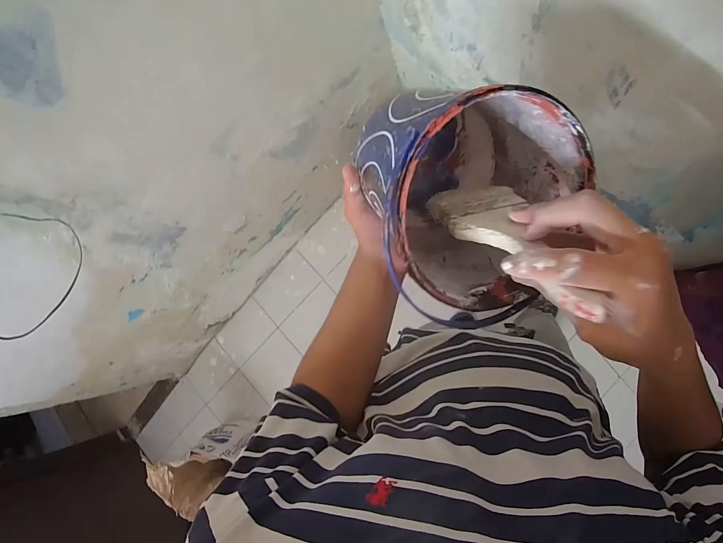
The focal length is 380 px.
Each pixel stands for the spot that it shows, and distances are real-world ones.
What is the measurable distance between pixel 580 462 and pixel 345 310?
11.13 inches

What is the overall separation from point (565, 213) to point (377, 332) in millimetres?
274

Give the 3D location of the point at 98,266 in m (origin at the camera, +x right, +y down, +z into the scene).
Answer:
(-0.644, -0.008, 0.748)

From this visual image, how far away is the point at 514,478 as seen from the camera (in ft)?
0.686

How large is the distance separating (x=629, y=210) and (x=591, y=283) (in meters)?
0.651

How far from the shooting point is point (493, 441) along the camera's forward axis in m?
0.262

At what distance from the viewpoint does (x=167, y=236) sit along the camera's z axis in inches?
36.38

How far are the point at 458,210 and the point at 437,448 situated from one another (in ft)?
0.603

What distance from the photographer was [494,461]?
23.2 centimetres

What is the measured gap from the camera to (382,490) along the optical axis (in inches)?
8.60

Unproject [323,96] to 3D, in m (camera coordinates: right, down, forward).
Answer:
(-0.113, -0.489, 0.971)

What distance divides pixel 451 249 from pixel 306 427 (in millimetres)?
228

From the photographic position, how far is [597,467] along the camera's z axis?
0.200m

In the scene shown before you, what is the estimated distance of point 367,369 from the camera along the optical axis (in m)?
0.422

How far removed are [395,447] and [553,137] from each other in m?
0.273

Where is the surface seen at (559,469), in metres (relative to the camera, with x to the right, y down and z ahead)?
(0.135, 0.140, 0.208)

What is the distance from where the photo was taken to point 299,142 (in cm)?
108.2

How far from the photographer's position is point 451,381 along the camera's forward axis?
0.374 metres
